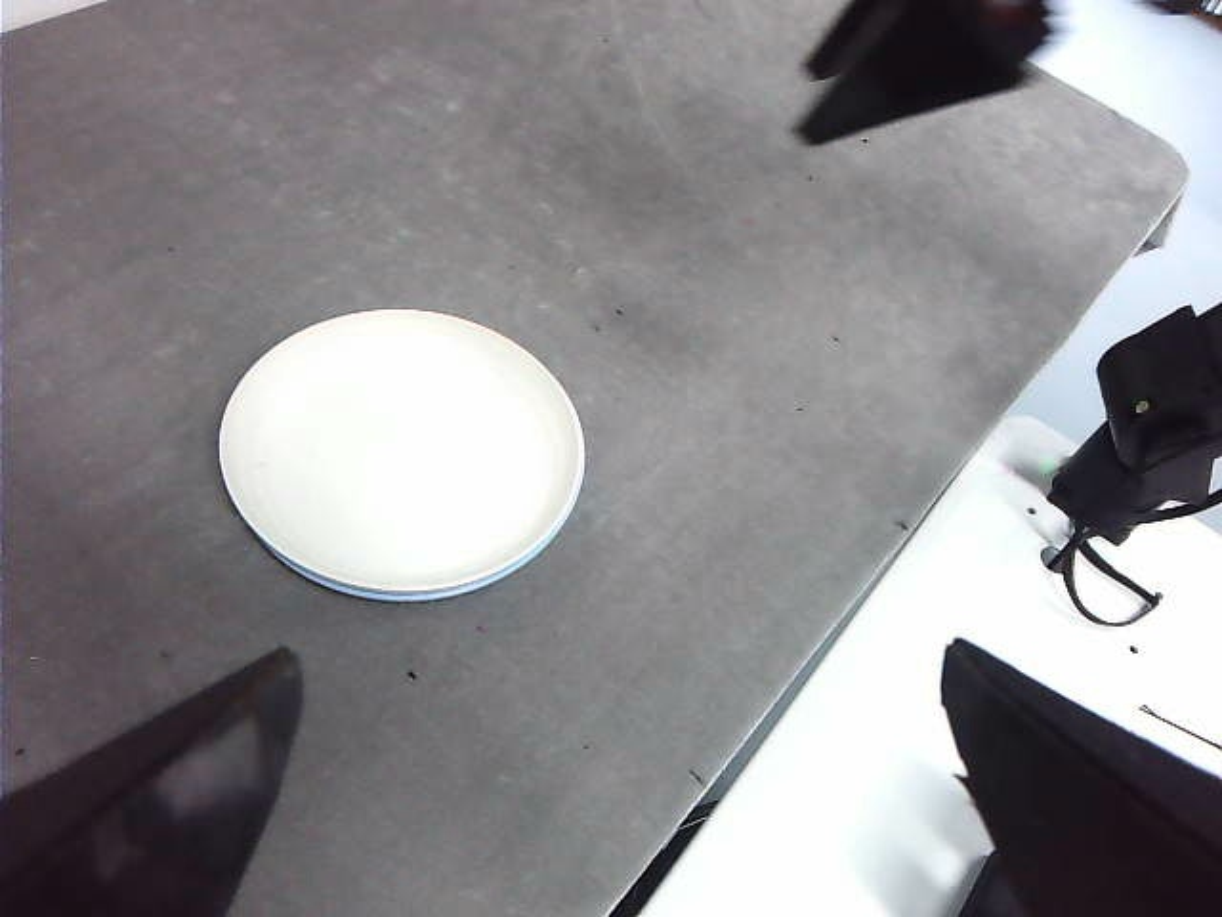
The estimated width of the white plate is 21 cm.
From the lens, the white plate is about 53 cm away.
